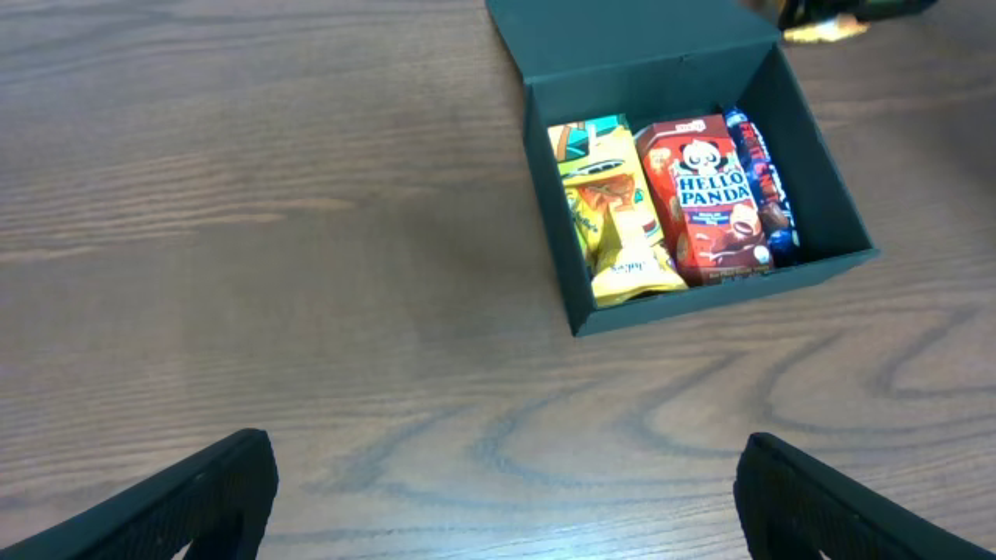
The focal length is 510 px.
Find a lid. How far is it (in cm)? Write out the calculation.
Position in the image: (568, 36)
Edges: (505, 41), (775, 41)
Size in pixels = 775 − 505 = 270 px
Actual size ≈ 20.9 cm
Distance from the camera = focal length × actual size ÷ size in pixels = 510 × 20.9 ÷ 270 = 39.5 cm
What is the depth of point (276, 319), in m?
0.403
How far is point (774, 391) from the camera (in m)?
0.381
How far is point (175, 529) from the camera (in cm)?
6.8
